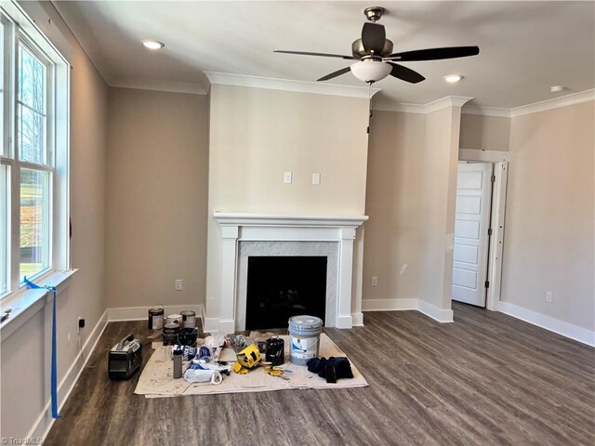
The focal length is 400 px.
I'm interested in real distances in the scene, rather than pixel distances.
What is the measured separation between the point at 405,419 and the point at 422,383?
1.86 feet

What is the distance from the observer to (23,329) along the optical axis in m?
1.97

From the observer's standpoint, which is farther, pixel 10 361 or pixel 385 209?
pixel 385 209

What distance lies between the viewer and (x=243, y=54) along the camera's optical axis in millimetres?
3266

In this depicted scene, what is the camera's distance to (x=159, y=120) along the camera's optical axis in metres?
4.24

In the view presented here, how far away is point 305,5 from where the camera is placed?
2406 mm

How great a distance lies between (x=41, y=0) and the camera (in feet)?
7.04

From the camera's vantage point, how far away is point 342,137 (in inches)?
166

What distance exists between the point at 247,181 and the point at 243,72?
1.03 m

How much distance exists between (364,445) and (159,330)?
249 cm

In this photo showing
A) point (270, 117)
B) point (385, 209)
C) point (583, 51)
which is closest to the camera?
point (583, 51)

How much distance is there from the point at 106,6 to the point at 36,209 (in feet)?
4.38

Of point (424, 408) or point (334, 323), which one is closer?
point (424, 408)

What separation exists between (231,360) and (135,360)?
0.74 metres

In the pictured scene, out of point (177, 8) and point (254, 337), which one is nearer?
point (177, 8)

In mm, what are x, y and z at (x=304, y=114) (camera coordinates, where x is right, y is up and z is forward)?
(72, 1113, 4102)

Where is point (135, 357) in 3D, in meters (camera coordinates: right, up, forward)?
(-1.23, -1.02, 3.02)

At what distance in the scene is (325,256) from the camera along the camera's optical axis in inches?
168

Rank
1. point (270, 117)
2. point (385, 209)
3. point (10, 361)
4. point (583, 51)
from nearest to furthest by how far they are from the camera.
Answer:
point (10, 361)
point (583, 51)
point (270, 117)
point (385, 209)

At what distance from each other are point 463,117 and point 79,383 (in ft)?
15.8

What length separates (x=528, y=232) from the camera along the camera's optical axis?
4777 mm

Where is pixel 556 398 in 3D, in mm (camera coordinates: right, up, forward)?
(1888, -1278, 2910)

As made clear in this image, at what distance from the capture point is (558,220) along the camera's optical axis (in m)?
4.41
